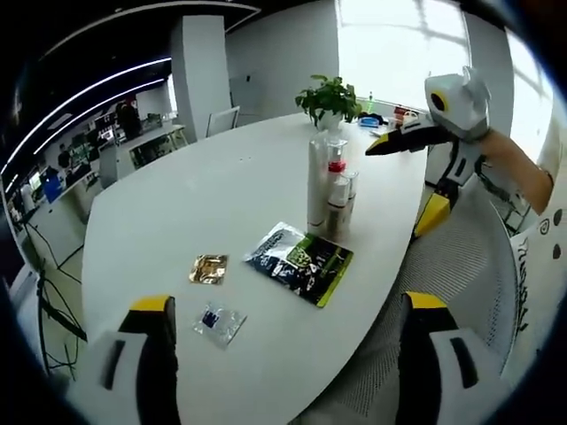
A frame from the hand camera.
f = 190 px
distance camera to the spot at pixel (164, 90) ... 3623mm
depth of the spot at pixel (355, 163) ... 609mm
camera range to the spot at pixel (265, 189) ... 489mm
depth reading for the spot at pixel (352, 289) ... 256mm
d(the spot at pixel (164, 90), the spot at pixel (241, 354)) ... 6095mm
